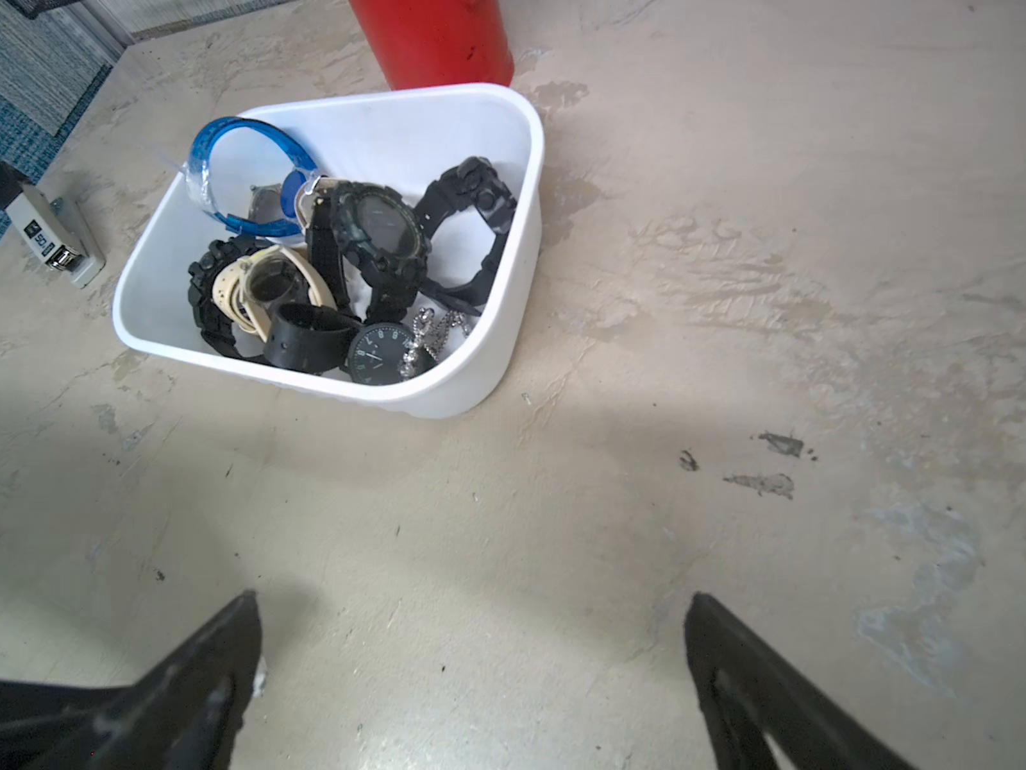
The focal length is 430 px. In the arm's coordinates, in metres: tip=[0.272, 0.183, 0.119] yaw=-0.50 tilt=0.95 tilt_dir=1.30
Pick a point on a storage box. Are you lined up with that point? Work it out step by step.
Storage box: pixel (388, 140)
Spot straight below the gripper: (552, 618)
Error right in the image ≈ -0.076 m
Error up in the image ≈ 0.247 m
Image right, in the arm's axes = (cos(yaw), sin(yaw)) = (cos(-0.50), sin(-0.50)) = (0.878, -0.479)
Image up, in the arm's axes = (-sin(yaw), cos(yaw)) = (0.479, 0.878)
Move = error right × image right + error up × image up = -0.076 × (0.878, -0.479) + 0.247 × (0.479, 0.878) = (0.052, 0.253) m
Goal = tip + move = (0.272, 0.183) + (0.052, 0.253) = (0.324, 0.436) m
Length of the move = √(0.052² + 0.253²) = 0.258 m
Lined up (within 0.02 m)? 0.258 ≥ 0.02, so no
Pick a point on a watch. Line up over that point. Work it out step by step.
Watch: pixel (379, 239)
Spot straight below the gripper: (552, 618)
Error right in the image ≈ -0.066 m
Error up in the image ≈ 0.161 m
Image right, in the arm's axes = (cos(yaw), sin(yaw)) = (cos(-0.50), sin(-0.50)) = (0.878, -0.479)
Image up, in the arm's axes = (-sin(yaw), cos(yaw)) = (0.479, 0.878)
Move = error right × image right + error up × image up = -0.066 × (0.878, -0.479) + 0.161 × (0.479, 0.878) = (0.019, 0.173) m
Goal = tip + move = (0.272, 0.183) + (0.019, 0.173) = (0.291, 0.356) m
Length of the move = √(0.019² + 0.173²) = 0.174 m
Lined up before the move (within 0.02 m)? 0.174 ≥ 0.02, so no
